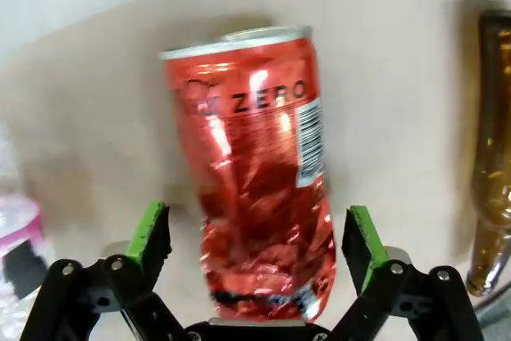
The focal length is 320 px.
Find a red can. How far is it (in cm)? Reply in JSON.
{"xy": [252, 172], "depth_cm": 10.7}
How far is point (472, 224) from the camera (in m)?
0.18
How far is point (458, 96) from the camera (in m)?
0.15
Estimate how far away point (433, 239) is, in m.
0.18
